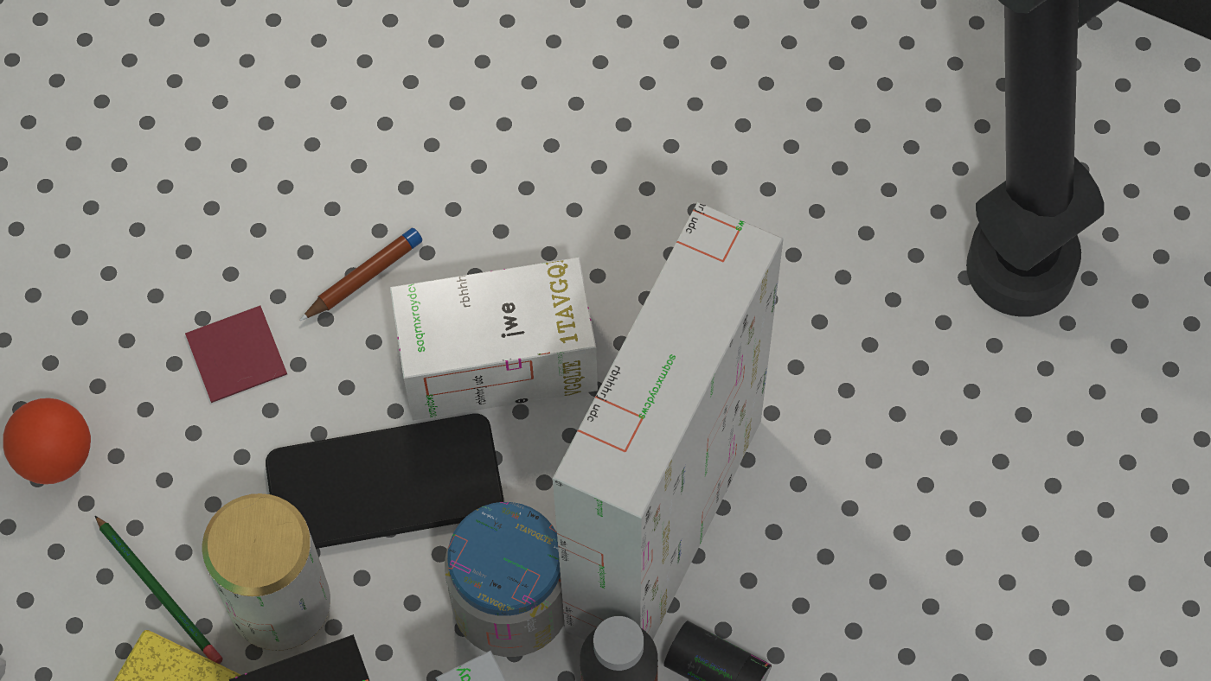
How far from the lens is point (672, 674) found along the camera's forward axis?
164.8 cm

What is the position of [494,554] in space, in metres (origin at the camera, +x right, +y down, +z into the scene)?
(-0.069, 0.132, 1.579)

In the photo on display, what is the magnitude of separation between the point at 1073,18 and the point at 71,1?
2.471 feet

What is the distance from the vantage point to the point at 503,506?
159.2cm

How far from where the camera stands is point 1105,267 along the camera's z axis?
1.76 meters

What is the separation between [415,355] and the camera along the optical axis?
1.66 metres

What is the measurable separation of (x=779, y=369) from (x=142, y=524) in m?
0.44

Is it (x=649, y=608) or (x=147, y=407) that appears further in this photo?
(x=147, y=407)

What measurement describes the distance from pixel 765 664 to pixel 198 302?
466mm

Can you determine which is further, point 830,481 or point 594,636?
point 830,481

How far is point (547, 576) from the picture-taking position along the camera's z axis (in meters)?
1.57

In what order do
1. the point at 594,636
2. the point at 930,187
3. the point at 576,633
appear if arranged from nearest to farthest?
1. the point at 594,636
2. the point at 576,633
3. the point at 930,187

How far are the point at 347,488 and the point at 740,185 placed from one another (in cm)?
34.9

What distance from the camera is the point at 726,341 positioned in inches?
56.39

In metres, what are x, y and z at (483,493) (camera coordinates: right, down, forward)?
(-0.080, 0.101, 1.690)

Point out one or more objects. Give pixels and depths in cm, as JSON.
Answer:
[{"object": "box", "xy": [667, 426], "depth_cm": 141.2}, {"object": "pencil", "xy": [159, 591], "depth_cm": 166.6}]

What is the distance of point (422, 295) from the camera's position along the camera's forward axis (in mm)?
1675

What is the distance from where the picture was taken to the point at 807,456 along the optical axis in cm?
170.7
